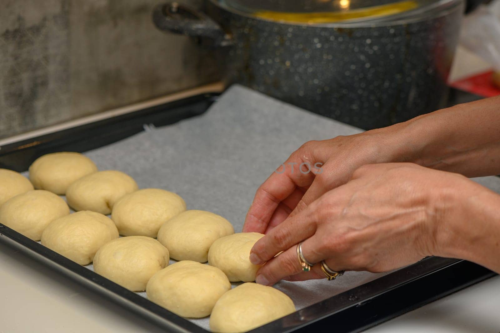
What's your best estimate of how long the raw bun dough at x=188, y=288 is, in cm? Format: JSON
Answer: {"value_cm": 6.3}
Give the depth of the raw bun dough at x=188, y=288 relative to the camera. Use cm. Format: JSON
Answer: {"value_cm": 61.8}
